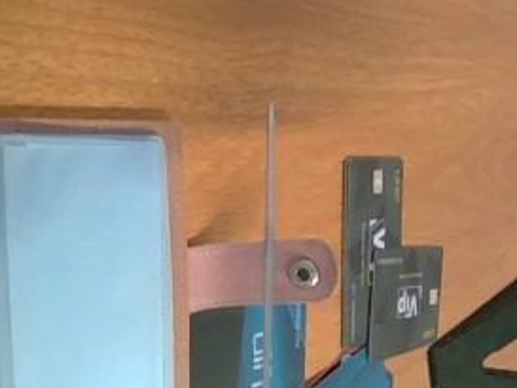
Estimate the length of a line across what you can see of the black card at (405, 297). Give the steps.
True size ~ 5.3 cm
Endpoints: (401, 351), (409, 247)
Size in pixels = sqrt((409 - 401)**2 + (351 - 247)**2) = 104 px
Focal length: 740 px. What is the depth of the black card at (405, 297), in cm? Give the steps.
Depth = focal length * true size / size in pixels = 740 * 5.3 / 104 = 37.7 cm
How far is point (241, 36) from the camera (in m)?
0.260
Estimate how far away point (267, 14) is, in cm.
27.1
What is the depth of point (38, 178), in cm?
18.3
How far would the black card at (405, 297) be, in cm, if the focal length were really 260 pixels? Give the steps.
Depth = focal length * true size / size in pixels = 260 * 5.3 / 104 = 13.2 cm
